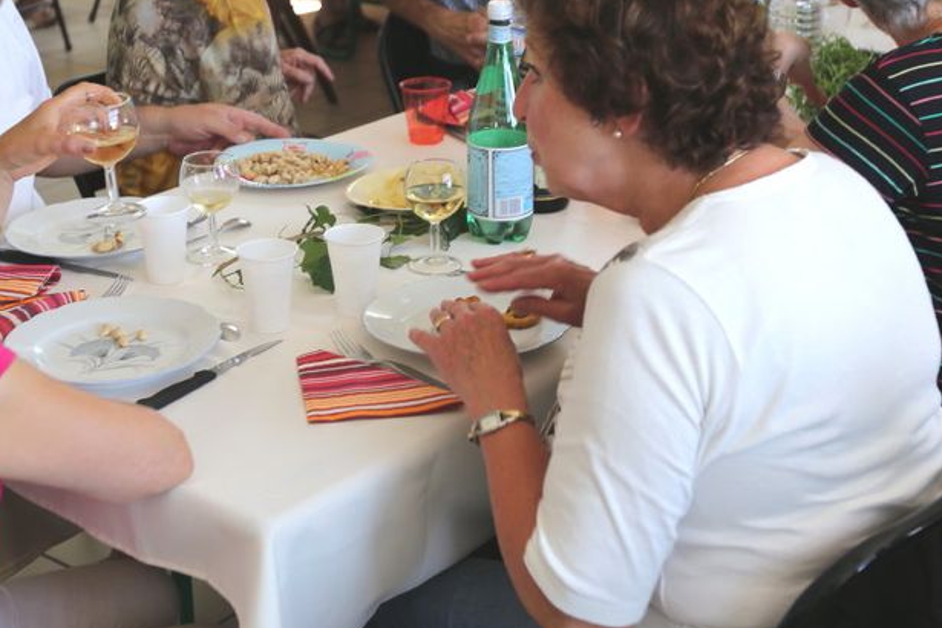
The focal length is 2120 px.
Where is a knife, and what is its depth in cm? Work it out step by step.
Position in the image: (201, 377)
Edges: (138, 405), (281, 340)
Apparent size = √((281 - 138)² + (405 - 340)²) = 157 px
Physical size ≈ 17.1 cm
Distance = focal length × physical size / apparent size = 2120 × 17.1 / 157 = 230.9 cm
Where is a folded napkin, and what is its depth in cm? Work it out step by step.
Position in the image: (362, 391)
Edges: (296, 377), (461, 405)
Apparent size = √((461 - 296)² + (405 - 377)²) = 167 px
Physical size ≈ 18.3 cm
Distance = focal length × physical size / apparent size = 2120 × 18.3 / 167 = 232.3 cm
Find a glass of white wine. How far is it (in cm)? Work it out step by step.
Position in the image: (109, 149)
Edges: (100, 103), (120, 218)
Apparent size = √((120 - 100)² + (218 - 103)²) = 117 px
Physical size ≈ 14.5 cm
Distance = focal length × physical size / apparent size = 2120 × 14.5 / 117 = 262.7 cm
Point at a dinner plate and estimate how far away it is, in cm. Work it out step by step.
Position in the image: (107, 354)
Edges: (8, 346), (218, 337)
Apparent size = √((218 - 8)² + (346 - 337)²) = 210 px
Physical size ≈ 24.2 cm
Distance = focal length × physical size / apparent size = 2120 × 24.2 / 210 = 244.3 cm
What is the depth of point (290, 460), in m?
2.20
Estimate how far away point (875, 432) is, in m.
2.10
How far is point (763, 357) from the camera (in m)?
2.00
